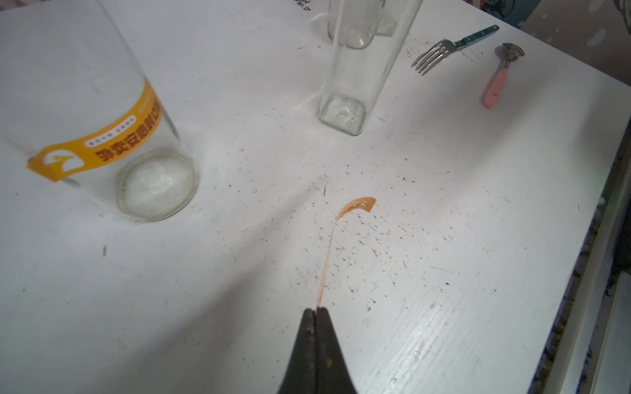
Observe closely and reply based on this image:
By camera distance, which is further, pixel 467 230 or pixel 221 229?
pixel 467 230

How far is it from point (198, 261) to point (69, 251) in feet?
0.33

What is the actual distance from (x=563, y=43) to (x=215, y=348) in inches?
28.12

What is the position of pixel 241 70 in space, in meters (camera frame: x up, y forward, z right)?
(0.151, 0.293, -0.096)

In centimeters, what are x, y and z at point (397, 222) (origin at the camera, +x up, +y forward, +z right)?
(-2.7, 21.2, 8.0)

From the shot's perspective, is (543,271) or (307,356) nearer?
(307,356)

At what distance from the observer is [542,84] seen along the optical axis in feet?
1.10

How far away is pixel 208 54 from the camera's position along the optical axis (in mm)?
302

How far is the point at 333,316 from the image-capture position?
0.561 ft

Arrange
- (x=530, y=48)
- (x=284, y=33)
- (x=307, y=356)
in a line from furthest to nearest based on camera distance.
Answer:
(x=530, y=48) > (x=284, y=33) > (x=307, y=356)

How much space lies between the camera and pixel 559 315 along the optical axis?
190 millimetres

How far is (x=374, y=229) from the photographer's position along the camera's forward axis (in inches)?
8.13

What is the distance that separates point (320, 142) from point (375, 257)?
128mm

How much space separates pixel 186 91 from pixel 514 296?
389 mm

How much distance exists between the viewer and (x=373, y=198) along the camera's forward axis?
0.22m

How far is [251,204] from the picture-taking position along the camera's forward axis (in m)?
0.21

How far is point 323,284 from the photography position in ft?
0.59

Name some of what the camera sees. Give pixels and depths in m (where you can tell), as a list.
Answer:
- thin orange label strip (358,204): 0.217 m
- orange label band (101,137)
- clear square bottle (345,112)
